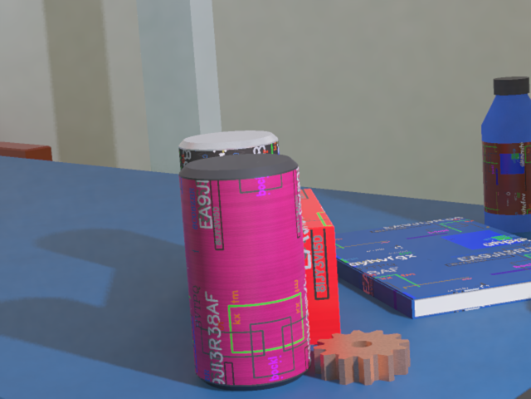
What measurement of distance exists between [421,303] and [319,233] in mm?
98

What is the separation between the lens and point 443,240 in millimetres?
887

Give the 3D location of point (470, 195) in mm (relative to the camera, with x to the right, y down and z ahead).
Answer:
(636, -12, 3533)

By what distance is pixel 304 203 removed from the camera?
2.494 ft

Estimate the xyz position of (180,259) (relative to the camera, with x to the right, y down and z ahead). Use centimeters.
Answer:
(-7.1, 5.0, 94.7)

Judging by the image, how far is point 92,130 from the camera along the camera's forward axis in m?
3.062

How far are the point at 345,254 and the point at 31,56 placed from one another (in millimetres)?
2256

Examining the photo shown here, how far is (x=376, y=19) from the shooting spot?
131.12 inches

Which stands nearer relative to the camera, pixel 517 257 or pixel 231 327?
pixel 231 327

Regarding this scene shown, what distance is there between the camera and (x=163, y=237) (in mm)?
1043

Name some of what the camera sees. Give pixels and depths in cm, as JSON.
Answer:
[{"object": "can", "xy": [246, 270], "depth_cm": 60.3}, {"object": "gear", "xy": [362, 357], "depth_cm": 61.6}]

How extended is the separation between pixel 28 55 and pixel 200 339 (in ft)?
8.072

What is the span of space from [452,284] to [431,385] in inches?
6.17

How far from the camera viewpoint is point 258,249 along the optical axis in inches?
23.72

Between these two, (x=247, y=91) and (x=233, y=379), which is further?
(x=247, y=91)

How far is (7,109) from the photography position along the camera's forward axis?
297.1 cm

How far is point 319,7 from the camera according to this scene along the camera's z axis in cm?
325.9

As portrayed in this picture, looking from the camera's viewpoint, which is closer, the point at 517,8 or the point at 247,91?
the point at 247,91
